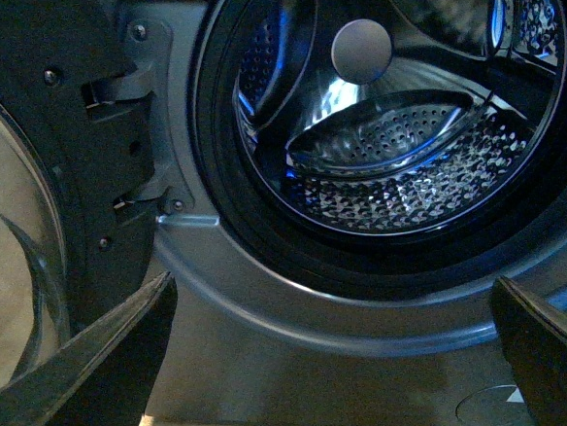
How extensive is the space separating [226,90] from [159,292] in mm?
244

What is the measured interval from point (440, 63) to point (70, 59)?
2.130 feet

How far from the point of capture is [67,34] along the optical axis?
8.66 inches

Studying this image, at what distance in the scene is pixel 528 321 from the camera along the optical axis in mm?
81

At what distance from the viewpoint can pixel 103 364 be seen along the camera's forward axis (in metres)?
0.068

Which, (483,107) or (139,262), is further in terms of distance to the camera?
(483,107)

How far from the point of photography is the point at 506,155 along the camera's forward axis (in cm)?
62.9

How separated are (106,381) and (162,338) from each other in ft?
0.074

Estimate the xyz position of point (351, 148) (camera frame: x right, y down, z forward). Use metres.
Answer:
(0.139, -0.131, 0.785)

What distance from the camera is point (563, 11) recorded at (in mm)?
316

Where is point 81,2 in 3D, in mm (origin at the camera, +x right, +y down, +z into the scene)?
(-116, -121, 224)

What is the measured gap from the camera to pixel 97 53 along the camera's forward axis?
240mm

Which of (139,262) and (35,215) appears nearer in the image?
(35,215)

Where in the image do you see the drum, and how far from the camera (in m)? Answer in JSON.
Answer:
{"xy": [401, 161], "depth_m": 0.784}

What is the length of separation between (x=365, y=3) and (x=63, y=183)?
0.583 meters

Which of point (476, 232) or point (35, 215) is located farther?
point (476, 232)

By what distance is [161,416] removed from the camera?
1.856 ft

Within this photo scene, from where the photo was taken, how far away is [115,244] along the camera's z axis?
0.956 feet
